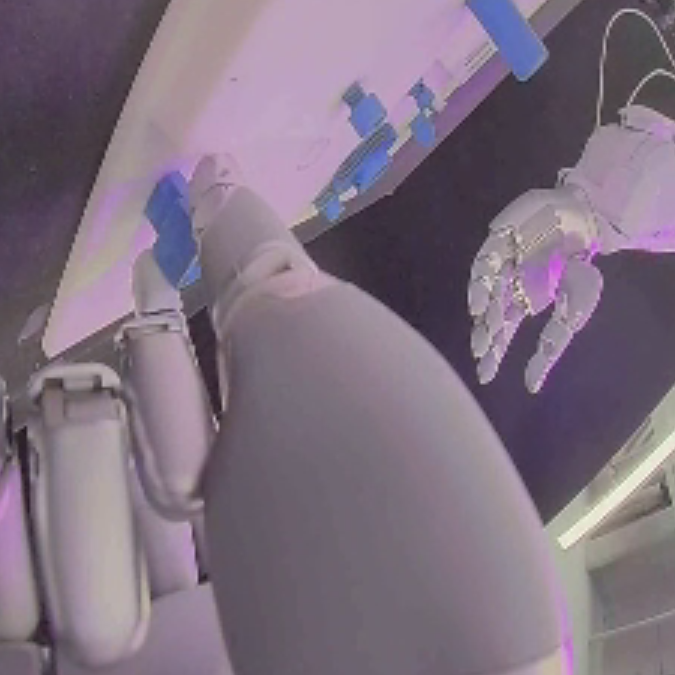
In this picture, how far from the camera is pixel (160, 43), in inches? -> 3.0 inches
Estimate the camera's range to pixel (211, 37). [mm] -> 77 millimetres
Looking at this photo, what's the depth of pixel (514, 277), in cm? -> 38.3 centimetres
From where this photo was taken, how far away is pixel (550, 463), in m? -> 1.368 metres
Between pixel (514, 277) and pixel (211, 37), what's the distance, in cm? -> 36.6 centimetres
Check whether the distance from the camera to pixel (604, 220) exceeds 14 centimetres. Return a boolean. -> true
